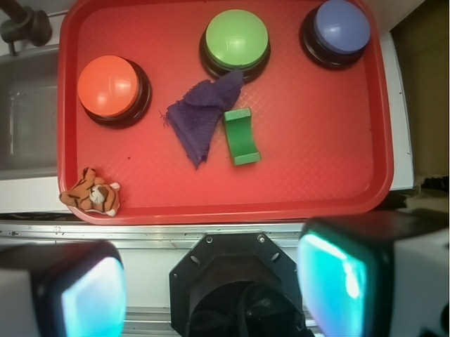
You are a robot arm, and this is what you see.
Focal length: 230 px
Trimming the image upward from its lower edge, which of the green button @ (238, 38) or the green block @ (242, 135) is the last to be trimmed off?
the green button
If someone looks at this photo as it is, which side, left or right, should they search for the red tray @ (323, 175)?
right
